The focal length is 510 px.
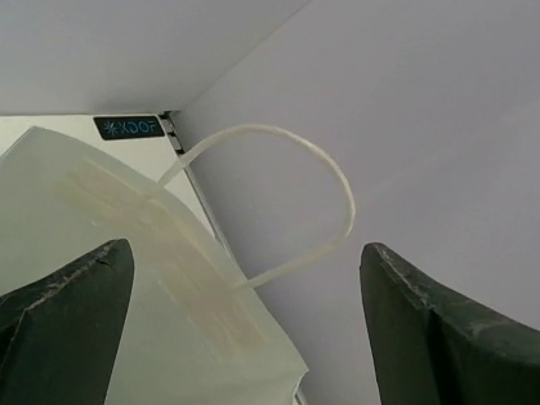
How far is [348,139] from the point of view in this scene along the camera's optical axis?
0.63 metres

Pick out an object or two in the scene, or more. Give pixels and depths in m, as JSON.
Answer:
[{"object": "thin loop handle", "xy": [329, 161], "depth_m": 0.630}]

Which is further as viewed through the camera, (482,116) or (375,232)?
(375,232)

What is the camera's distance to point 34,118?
560 mm

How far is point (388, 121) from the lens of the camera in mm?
603

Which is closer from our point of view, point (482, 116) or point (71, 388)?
point (71, 388)

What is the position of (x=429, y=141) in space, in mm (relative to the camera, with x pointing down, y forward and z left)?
(-70, 581, -183)

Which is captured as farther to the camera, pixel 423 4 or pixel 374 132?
pixel 374 132

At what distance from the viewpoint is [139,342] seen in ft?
1.03

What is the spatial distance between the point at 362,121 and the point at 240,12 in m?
0.20

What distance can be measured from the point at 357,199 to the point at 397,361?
0.54m

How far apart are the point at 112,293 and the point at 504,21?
52.7cm

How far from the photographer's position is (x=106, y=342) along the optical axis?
4.98 inches

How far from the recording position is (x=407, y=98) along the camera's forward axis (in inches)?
23.09

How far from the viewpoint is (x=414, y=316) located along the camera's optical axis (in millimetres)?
96

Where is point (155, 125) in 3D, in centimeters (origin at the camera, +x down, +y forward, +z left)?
(-10.7, 70.2, 16.0)

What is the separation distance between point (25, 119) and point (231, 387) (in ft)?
1.33

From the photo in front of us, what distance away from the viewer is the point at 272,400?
0.915ft
